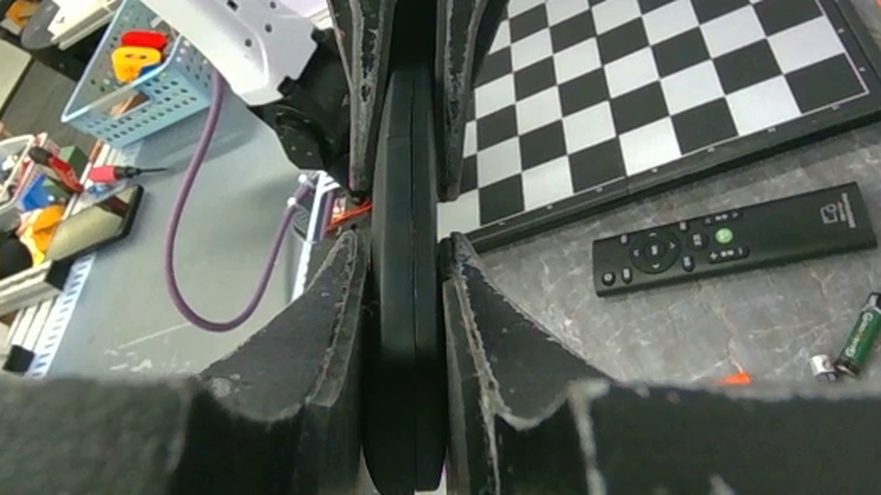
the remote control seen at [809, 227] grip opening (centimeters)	3.6
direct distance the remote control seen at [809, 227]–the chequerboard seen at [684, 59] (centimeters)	15.2
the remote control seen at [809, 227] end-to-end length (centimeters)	14.7
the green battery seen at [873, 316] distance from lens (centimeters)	34.9
